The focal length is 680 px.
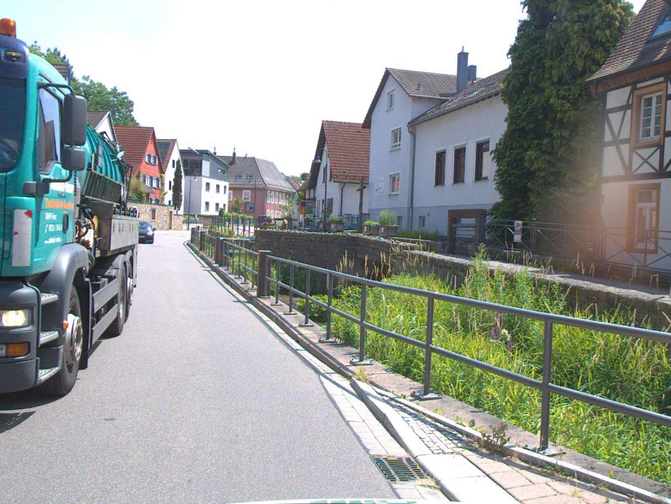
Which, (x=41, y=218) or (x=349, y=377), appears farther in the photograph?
(x=349, y=377)

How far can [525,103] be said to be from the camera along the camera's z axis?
25611 mm

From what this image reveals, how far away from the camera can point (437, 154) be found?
37.0 metres

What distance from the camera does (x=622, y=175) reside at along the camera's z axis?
67.2ft

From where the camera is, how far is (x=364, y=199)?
54939mm

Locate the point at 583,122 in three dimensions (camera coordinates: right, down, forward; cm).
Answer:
(873, -432, 2390)

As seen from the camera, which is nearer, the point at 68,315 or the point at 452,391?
the point at 68,315

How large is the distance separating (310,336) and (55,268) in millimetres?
5029

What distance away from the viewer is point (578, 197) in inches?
927

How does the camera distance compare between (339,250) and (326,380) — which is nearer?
(326,380)

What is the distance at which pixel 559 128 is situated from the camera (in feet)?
79.1

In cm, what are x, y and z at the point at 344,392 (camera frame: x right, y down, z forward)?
(10, 139, 704)

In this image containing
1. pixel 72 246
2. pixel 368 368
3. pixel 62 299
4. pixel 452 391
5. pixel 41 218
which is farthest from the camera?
pixel 368 368

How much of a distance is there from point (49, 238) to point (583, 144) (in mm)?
21482

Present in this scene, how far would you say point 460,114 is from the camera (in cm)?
3390

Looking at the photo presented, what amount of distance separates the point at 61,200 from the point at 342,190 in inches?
1913

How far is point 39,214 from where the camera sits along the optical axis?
5511 millimetres

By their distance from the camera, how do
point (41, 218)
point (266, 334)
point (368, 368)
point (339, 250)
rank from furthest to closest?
1. point (339, 250)
2. point (266, 334)
3. point (368, 368)
4. point (41, 218)

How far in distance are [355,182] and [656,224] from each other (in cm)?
3595

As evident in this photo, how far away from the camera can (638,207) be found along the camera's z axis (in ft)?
65.9

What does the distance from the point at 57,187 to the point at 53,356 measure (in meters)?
1.38

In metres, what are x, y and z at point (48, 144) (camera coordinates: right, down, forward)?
(-2.35, -0.84, 5.52)

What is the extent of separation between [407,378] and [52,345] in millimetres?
3748
